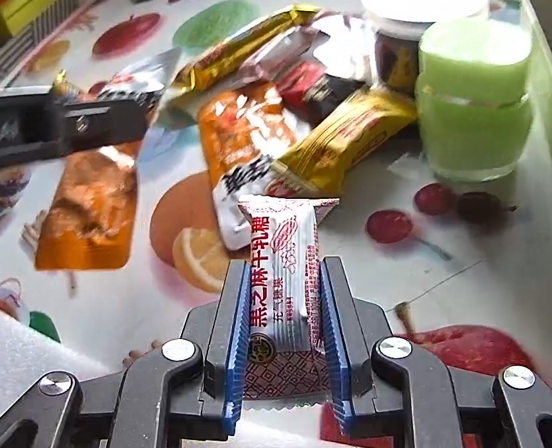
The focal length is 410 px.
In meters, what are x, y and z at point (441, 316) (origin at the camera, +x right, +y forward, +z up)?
(0.064, 0.148, -0.038)

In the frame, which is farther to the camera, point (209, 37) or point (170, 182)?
point (209, 37)

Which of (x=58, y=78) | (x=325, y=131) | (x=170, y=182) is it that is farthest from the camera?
(x=58, y=78)

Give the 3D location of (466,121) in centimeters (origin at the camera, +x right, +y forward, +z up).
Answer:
(7.8, 14.9, 3.9)

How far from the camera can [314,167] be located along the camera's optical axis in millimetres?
189

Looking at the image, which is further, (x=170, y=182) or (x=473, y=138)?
(x=170, y=182)

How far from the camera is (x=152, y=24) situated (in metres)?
0.379

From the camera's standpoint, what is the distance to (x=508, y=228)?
0.521ft

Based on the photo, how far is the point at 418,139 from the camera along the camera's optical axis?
0.200m

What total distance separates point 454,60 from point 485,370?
118 mm

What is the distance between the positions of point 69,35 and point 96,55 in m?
0.125

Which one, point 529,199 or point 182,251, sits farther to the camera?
point 182,251

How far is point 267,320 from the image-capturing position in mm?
109

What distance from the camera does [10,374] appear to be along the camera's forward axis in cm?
17.2

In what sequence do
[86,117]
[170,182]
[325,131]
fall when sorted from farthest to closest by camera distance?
[170,182], [325,131], [86,117]

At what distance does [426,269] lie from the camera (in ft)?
0.528

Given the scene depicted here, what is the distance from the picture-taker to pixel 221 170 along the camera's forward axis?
21.7 cm

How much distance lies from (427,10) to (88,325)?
23.0 cm

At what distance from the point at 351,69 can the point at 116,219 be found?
18.2 centimetres

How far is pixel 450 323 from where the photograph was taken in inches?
5.72

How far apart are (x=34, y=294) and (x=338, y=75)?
0.233 metres

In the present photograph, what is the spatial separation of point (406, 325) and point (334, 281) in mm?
59

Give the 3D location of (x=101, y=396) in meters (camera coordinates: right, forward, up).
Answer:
(-0.036, 0.074, -0.037)
